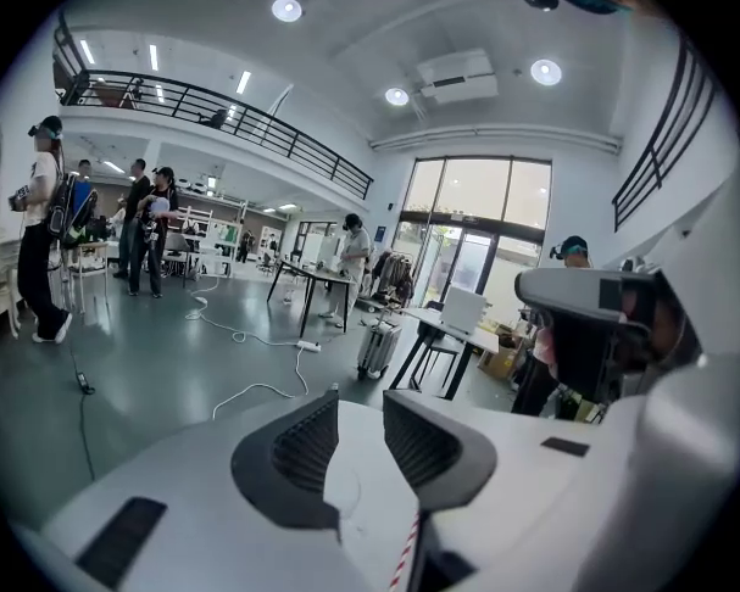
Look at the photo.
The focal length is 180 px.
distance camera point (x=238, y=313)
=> Approx. 81.4 in.
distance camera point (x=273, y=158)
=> Approx. 119.3 in.
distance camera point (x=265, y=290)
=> Approx. 133.9 in.
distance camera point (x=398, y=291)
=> Approx. 174.0 in.
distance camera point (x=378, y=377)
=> Approx. 67.5 in.
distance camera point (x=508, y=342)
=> Approx. 101.6 in.
